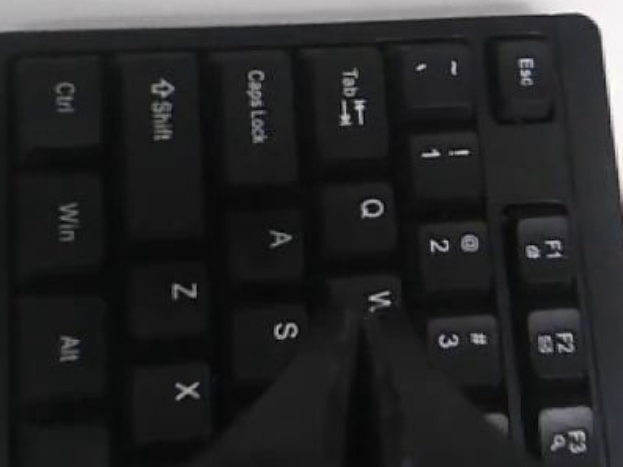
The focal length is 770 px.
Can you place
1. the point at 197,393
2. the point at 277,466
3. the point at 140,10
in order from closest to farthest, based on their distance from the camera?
the point at 277,466, the point at 197,393, the point at 140,10

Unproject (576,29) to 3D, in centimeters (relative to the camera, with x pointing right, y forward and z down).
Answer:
(5.9, 16.8, -4.6)

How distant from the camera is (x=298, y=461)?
0.241 ft

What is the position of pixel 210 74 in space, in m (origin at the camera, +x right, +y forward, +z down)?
(-0.021, 0.158, -0.033)

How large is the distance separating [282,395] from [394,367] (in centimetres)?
1.5

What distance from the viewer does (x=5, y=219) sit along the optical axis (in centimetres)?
15.5

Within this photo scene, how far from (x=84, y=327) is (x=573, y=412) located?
9.6cm

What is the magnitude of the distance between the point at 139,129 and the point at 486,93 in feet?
0.238

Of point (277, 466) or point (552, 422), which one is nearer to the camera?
point (277, 466)

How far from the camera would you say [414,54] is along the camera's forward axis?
0.161 meters

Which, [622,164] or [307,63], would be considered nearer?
[307,63]

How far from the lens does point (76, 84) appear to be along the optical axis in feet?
0.510

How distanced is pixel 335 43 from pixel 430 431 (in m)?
0.103

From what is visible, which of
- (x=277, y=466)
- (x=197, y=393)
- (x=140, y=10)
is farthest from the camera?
(x=140, y=10)

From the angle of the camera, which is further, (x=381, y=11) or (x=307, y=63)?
(x=381, y=11)

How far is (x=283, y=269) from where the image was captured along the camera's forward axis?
15.3cm

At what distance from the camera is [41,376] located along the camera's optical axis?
0.488 ft

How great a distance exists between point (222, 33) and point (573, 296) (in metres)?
0.091

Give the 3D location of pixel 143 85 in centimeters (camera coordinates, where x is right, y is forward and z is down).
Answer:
(-3.3, 15.6, -3.0)

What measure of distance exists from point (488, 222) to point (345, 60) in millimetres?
45

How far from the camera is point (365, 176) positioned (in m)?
0.157

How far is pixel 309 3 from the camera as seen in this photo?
180 mm

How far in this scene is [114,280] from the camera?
5.99 inches
